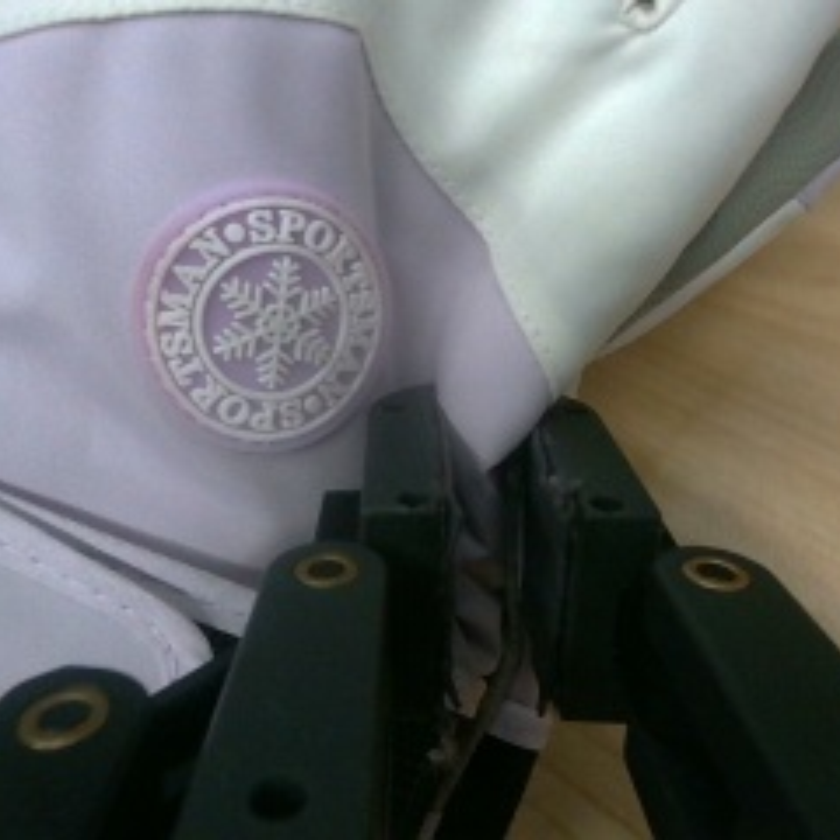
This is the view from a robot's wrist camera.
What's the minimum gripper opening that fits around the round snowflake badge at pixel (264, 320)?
1.1in or so.

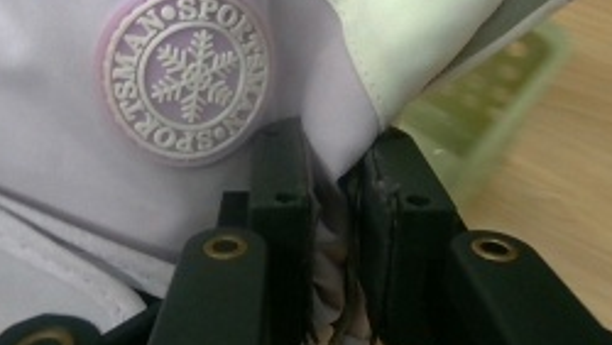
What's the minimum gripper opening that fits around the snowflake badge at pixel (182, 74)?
1.1in or so.

